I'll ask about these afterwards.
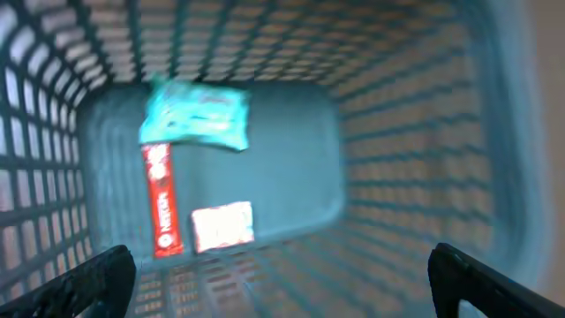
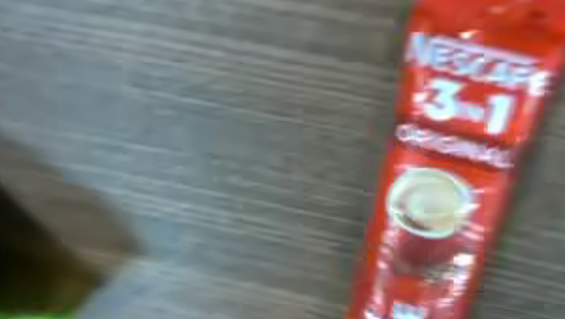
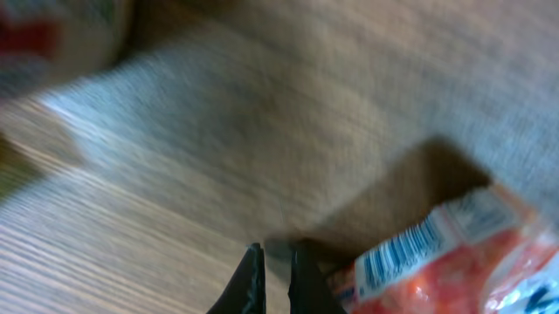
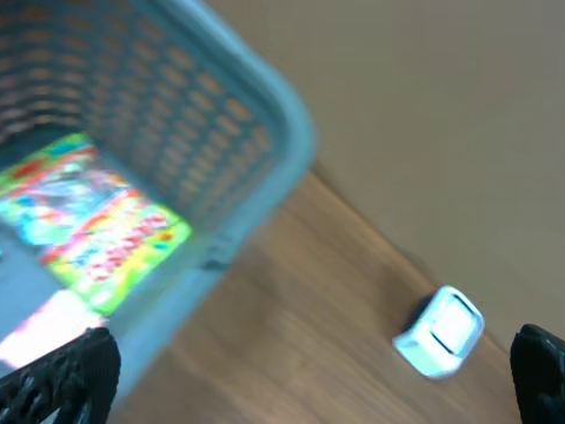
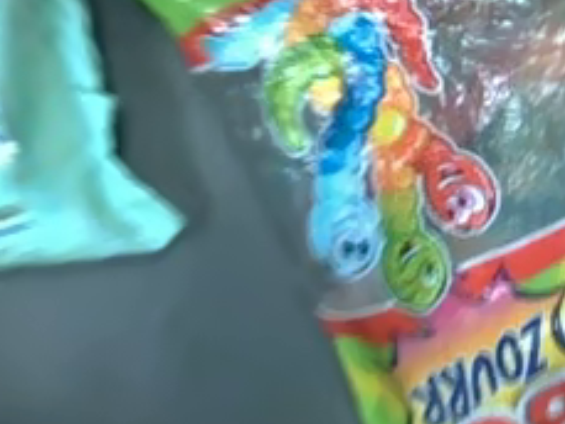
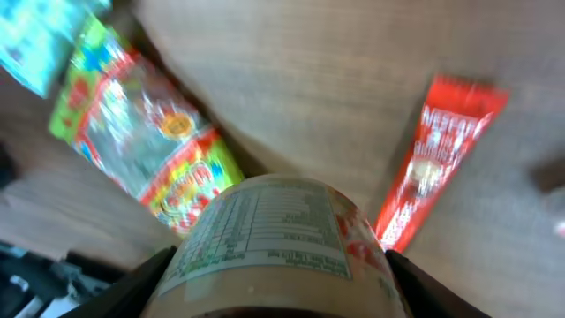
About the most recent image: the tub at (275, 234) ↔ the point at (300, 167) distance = 144 mm.
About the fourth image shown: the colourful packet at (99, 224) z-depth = 436 mm.
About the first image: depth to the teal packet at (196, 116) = 351 mm.
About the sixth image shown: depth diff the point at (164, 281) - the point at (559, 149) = -81 mm.
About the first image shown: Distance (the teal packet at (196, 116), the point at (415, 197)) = 290 mm.
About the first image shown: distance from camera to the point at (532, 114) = 264 mm.
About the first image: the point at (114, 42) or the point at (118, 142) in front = The point at (114, 42).
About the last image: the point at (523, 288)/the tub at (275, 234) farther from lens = The point at (523, 288).
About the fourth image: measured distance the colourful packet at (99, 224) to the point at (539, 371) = 441 mm.
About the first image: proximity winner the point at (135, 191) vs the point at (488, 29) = The point at (488, 29).
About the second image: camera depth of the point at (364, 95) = 142 mm.
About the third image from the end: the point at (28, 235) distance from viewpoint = 406 mm.
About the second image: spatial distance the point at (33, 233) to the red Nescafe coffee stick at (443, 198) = 116 mm.
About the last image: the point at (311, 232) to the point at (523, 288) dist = 238 mm.
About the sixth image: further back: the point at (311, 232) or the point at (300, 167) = The point at (300, 167).
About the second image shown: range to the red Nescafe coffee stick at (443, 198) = 135 mm.
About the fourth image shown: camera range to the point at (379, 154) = 601 mm.
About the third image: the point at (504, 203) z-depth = 68 mm.
